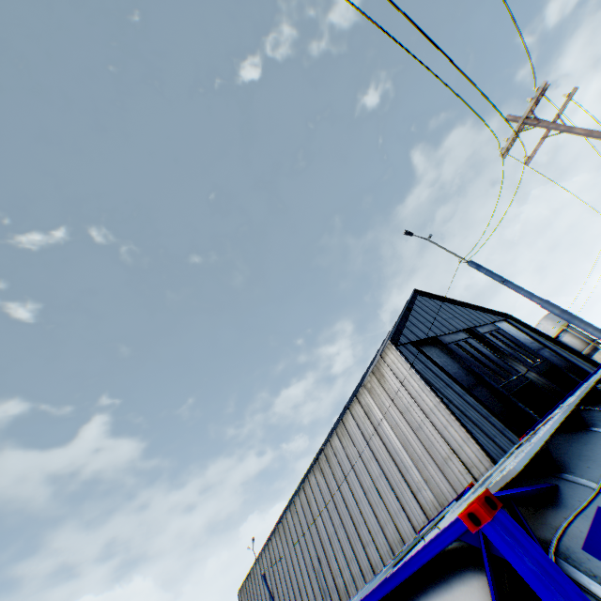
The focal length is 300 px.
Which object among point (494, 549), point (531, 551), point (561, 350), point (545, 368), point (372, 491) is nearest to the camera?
point (531, 551)

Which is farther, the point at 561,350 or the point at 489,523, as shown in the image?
the point at 561,350

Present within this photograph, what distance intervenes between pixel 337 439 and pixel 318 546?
1008 centimetres

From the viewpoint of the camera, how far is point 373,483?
21000 millimetres

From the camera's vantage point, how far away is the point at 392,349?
2058 cm

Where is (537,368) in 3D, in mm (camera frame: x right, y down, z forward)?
(20022, 5749, 25375)

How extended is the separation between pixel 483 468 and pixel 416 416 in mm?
4269

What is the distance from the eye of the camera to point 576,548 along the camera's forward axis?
2.40 m

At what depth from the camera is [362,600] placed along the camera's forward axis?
3.19m

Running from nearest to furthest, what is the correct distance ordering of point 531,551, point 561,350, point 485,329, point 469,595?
point 531,551
point 469,595
point 485,329
point 561,350

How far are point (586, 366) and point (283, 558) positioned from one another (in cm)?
3693

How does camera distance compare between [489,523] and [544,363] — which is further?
[544,363]

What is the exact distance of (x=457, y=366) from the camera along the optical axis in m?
22.6

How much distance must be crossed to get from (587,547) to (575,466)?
4.44 feet

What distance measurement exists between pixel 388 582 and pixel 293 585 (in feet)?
122

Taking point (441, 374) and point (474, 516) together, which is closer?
point (474, 516)

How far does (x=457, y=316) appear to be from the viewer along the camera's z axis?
98.2 ft

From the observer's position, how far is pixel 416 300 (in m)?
30.1

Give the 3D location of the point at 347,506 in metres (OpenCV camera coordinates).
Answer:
(3.69, 16.03, 23.38)

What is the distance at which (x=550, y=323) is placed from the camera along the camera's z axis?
5400 centimetres

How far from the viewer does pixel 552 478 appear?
3.28 meters

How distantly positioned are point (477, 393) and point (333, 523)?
1584cm

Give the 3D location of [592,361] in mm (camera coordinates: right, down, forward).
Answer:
(30140, 6261, 31062)
